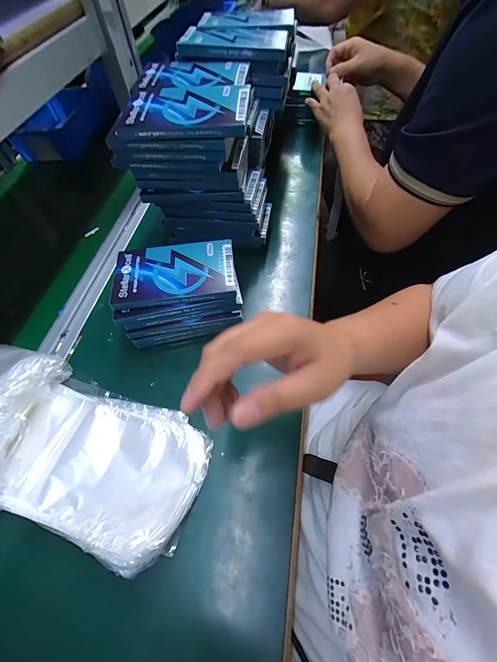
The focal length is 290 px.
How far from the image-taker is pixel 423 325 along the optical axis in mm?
270

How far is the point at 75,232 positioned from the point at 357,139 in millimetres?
714

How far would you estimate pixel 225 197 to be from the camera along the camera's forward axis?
0.358 metres

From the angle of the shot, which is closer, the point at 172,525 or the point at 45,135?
the point at 172,525

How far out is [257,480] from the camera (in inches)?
11.01

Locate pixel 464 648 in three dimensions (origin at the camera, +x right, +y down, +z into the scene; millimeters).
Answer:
(106, 156, 141)

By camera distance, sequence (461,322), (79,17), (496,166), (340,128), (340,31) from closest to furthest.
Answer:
(461,322) → (496,166) → (79,17) → (340,128) → (340,31)

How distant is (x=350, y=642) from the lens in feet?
0.720

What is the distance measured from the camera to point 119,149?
12.61 inches

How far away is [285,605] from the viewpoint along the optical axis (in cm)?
23.4

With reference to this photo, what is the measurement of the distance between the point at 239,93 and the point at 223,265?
18.1cm

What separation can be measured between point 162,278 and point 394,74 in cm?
66.2

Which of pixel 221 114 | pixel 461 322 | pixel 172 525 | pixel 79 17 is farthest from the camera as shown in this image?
pixel 79 17

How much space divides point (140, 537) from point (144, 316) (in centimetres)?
20.2

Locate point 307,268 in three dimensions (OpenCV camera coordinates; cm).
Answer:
(8.5, -9.1, 41.7)

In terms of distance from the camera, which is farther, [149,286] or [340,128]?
[340,128]

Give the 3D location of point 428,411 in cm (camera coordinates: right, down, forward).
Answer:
(12.7, 5.7, 20.3)

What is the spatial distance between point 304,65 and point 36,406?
1.079 m

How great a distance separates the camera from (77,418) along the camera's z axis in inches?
11.95

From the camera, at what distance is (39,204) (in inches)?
27.70

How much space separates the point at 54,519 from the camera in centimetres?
25.2

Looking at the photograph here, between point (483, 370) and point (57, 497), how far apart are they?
0.359 metres

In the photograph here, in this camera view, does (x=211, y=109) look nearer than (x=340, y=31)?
Yes
